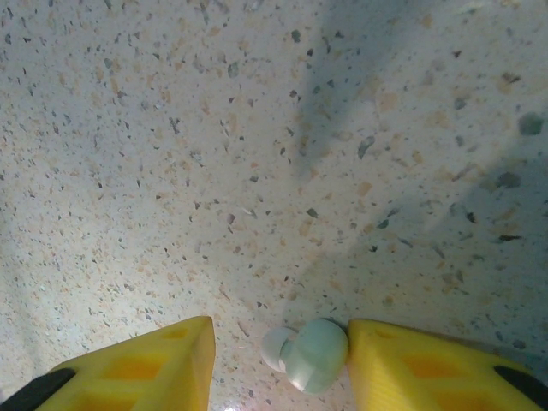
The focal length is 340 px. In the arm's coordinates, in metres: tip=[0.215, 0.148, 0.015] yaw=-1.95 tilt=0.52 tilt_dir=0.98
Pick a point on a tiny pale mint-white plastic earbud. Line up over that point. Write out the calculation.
Tiny pale mint-white plastic earbud: at (311, 354)
Going straight down, the gripper lands at: (292, 317)
Error right in the picture ≈ 0.010 m
Error up in the picture ≈ -0.001 m
Picture right, in the arm's axes = (cos(yaw), sin(yaw)) = (cos(-1.95), sin(-1.95)) = (-0.370, -0.929)
Picture up, in the arm's axes = (-sin(yaw), cos(yaw)) = (0.929, -0.370)
Move = error right × picture right + error up × picture up = 0.010 × (-0.370, -0.929) + (-0.001) × (0.929, -0.370) = (-0.005, -0.009) m
Goal = tip + move = (0.215, 0.148) + (-0.005, -0.009) = (0.210, 0.139) m
Length of the move = √((-0.005)² + (-0.009)²) = 0.010 m
Lined up before moving (within 0.02 m)? 0.010 < 0.02, so yes
